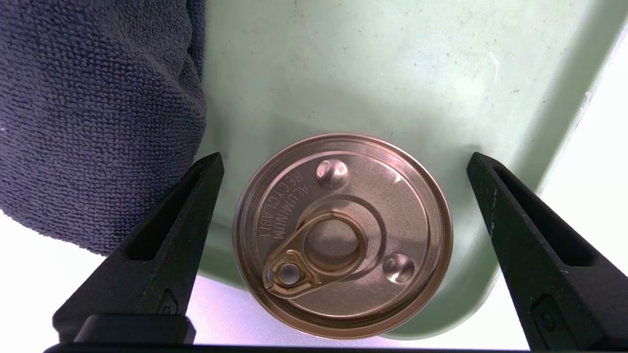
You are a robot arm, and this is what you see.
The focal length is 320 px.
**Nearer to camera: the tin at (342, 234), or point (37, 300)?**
The tin at (342, 234).

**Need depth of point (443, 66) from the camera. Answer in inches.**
4.9 in.

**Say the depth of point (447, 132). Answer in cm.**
12.8 cm.

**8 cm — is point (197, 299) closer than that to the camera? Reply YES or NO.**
NO.

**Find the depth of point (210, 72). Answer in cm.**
12.9 cm.

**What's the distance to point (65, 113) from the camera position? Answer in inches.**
3.1 in.

